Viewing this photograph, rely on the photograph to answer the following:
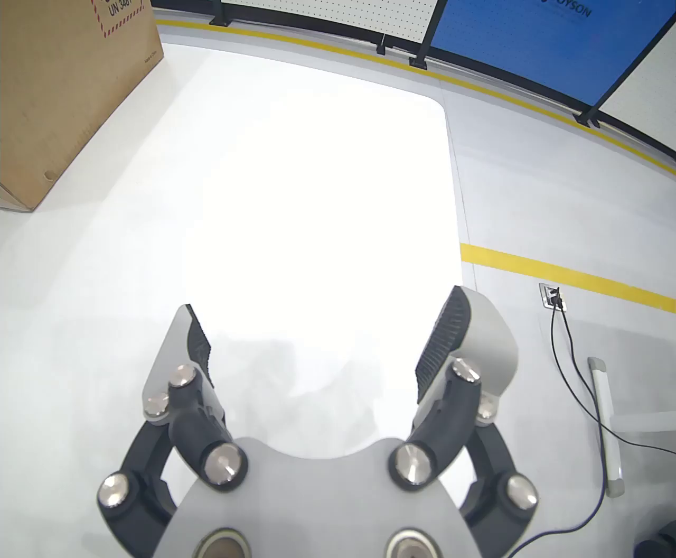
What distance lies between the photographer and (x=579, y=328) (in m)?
1.06

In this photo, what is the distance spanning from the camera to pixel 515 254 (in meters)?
1.19

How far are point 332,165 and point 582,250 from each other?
1.69 metres

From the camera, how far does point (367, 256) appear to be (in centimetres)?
24.9

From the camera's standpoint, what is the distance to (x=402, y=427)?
0.611ft

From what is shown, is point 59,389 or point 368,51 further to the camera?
point 368,51

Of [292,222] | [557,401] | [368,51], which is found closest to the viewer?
[292,222]

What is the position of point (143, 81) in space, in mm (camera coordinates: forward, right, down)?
(306, -246, -248)

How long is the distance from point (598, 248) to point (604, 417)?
96.7 centimetres

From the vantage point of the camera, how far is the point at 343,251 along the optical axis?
0.25 m

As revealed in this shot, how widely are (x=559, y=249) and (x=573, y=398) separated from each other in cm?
75.4

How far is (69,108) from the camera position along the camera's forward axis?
219 millimetres

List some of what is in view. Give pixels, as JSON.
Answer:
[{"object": "box", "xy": [64, 90]}, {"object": "black cable", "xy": [554, 323]}]

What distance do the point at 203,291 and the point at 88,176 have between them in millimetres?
178

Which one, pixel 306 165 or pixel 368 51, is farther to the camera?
pixel 368 51

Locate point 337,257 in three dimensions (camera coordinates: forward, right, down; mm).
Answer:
(242, 4, -15)

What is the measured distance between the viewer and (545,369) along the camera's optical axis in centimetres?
93.7

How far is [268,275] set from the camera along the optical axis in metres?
0.22
